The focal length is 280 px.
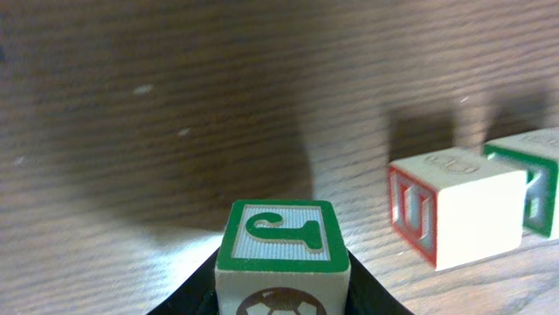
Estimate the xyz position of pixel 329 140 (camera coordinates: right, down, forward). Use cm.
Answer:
(1.8, -0.7, 10.6)

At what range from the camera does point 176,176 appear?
9.9cm

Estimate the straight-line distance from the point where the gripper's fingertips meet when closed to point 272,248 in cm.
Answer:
2.9

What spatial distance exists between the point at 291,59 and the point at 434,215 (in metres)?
0.069

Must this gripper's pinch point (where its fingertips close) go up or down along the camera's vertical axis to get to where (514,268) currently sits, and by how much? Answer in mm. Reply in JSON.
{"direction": "down", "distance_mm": 22}

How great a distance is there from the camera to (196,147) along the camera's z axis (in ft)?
0.321

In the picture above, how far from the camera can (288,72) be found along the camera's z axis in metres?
0.097

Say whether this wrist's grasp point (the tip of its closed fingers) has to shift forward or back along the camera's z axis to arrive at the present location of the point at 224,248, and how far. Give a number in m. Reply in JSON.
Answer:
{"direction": "back", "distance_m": 0.026}

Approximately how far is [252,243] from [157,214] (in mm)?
49

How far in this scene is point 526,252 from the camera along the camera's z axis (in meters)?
0.142

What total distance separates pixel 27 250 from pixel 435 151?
0.156 m

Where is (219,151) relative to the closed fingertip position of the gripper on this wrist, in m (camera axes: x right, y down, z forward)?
(-0.021, -0.036, 0.005)

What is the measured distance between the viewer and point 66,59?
0.084 m

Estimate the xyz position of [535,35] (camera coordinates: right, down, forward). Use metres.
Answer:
(0.100, -0.048, 0.111)

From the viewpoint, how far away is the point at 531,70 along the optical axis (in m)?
0.115

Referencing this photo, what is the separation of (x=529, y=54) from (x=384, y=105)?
0.065 meters

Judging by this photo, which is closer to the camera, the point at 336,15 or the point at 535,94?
the point at 336,15

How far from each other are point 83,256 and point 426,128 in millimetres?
138

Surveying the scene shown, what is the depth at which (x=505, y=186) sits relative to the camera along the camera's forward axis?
0.089 m

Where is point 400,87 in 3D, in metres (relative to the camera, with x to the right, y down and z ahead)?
(0.044, -0.026, 0.106)

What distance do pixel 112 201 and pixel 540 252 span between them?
19.9cm

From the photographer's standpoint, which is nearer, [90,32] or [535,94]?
[90,32]

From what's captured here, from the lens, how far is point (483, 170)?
0.092 metres

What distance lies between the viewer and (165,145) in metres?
0.096
